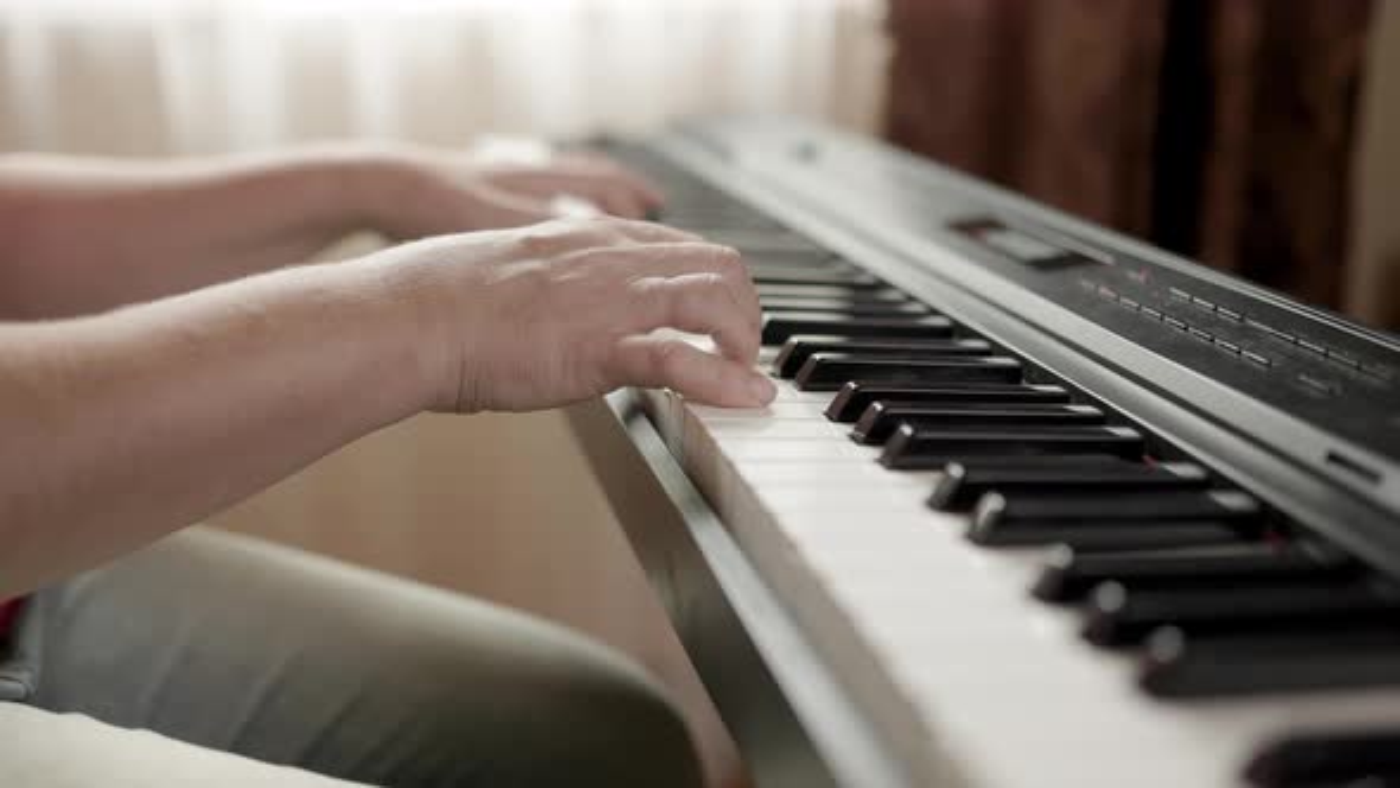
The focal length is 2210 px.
What's the distance between the white piano key at pixel column 760, row 411 and the black piano key at pixel column 1187, row 568? I need it in cm. Answer in a sentence.
Answer:
Between the white piano key at pixel column 760, row 411 and the black piano key at pixel column 1187, row 568, the distance is 18.9 cm.
The black piano key at pixel column 1187, row 568 vs the white piano key at pixel column 760, row 411, which is nearer the lens? Answer in a sentence.
Answer:
Between the black piano key at pixel column 1187, row 568 and the white piano key at pixel column 760, row 411, the lens is nearest to the black piano key.
I'd like the distance from the camera to the point at column 558, row 290. I need it in cm. Answer in a sentence.
Answer:
The distance between the lens and the point at column 558, row 290 is 76.7 cm.
which of the point at column 70, row 668 and the point at column 136, row 513 does the camera see from farther away
Answer in a sentence.
Answer:
Out of the point at column 70, row 668 and the point at column 136, row 513, the one further from the camera is the point at column 70, row 668.
How far does the point at column 501, row 290 lie from the point of view of this shot? I need it in cm. Answer in a sentence.
Answer:
Measured from the camera, the point at column 501, row 290 is 76.2 cm away.
